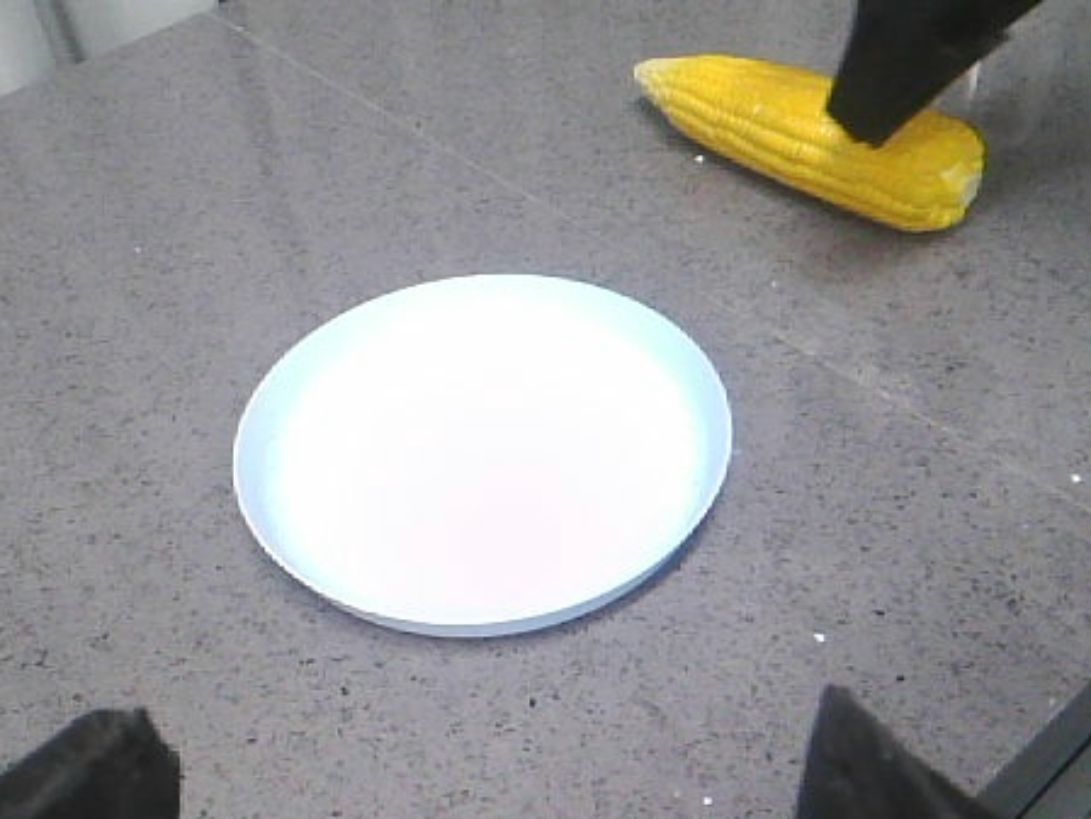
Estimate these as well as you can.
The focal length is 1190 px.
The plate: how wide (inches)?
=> It measures about 7.1 inches.
